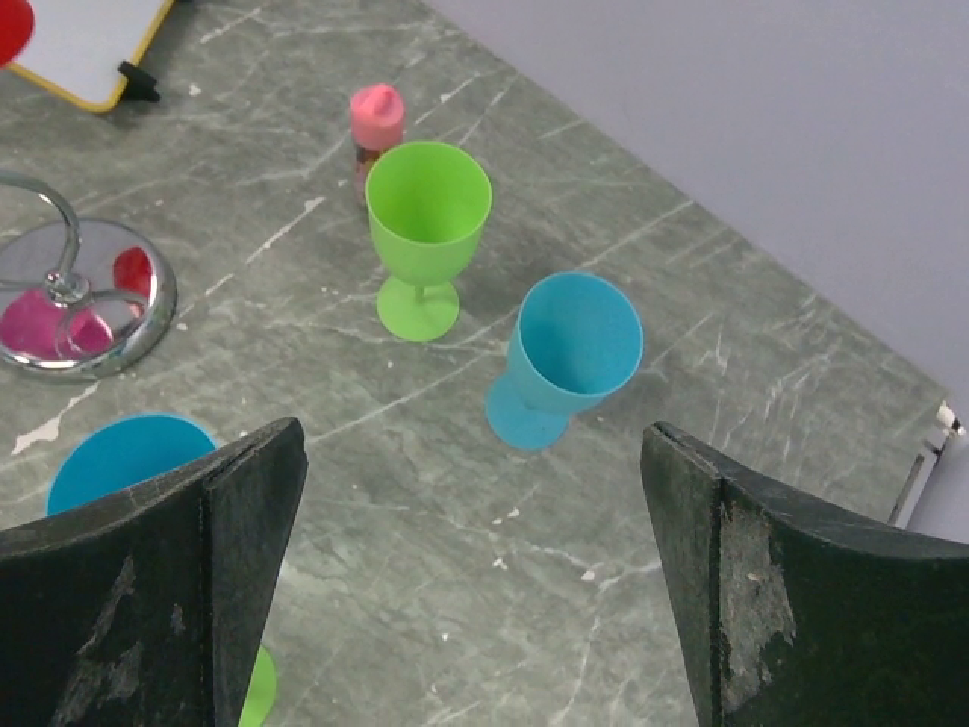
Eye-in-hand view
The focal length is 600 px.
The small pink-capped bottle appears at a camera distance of 45.5 cm.
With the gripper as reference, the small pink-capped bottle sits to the left.
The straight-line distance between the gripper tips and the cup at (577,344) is 29.4 cm.
